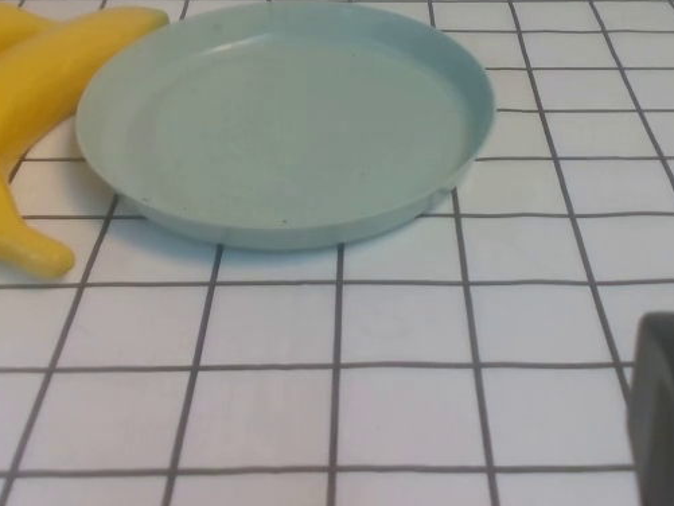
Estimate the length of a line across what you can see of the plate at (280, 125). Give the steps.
True size ≈ 18.4 cm
Edges: (77, 125), (490, 125)
Apparent size = 490 - 77 = 413 px
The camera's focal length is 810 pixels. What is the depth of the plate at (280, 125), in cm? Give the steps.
Distance from the camera = focal length · true size / apparent size = 810 · 18.4 / 413 = 36.1 cm
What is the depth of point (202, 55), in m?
0.43
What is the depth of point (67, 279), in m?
0.31
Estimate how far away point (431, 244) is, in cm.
33.2
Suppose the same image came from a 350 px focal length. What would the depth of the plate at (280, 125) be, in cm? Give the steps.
Distance from the camera = focal length · true size / apparent size = 350 · 18.4 / 413 = 15.6 cm
